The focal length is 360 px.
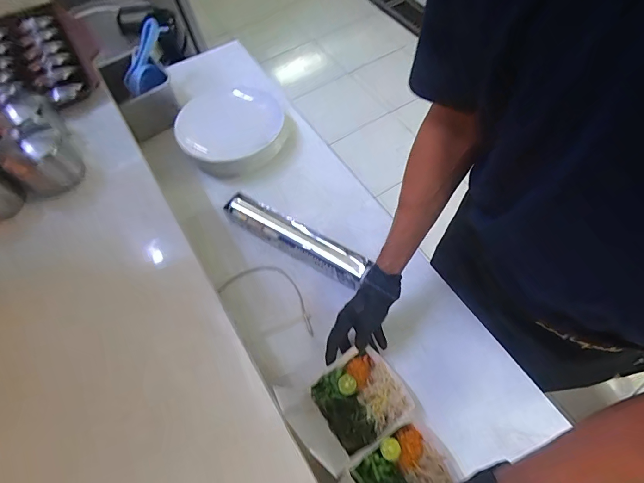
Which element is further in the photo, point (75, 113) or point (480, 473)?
point (75, 113)

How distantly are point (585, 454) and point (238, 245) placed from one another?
63.1 centimetres

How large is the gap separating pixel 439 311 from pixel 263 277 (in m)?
0.34

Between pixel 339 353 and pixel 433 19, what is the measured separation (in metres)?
0.46

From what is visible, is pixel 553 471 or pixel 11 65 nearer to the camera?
pixel 553 471

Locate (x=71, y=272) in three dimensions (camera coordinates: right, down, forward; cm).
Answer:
(-33.2, 4.2, 51.0)

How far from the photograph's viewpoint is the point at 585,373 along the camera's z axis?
0.49 metres

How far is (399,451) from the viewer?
1.689ft

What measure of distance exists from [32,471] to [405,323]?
51.2cm

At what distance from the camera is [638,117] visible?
1.187 ft

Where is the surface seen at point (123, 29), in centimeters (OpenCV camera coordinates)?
(-61.8, -66.5, 119.1)

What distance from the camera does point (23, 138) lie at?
526 millimetres

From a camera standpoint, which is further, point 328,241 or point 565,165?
point 328,241

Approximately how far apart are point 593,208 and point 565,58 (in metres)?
0.17

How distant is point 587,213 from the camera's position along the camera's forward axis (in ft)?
1.30

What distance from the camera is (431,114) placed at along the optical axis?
0.42 m

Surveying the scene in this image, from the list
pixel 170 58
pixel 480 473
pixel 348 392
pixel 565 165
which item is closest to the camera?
pixel 565 165

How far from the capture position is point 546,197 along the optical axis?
16.36 inches

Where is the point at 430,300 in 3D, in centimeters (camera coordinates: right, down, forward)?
(20.0, 10.9, 64.7)

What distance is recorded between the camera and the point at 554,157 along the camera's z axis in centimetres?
40.5

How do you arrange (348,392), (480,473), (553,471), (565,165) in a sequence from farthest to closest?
1. (348,392)
2. (480,473)
3. (565,165)
4. (553,471)

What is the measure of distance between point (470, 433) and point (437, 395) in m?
0.07

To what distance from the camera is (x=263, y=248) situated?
722mm
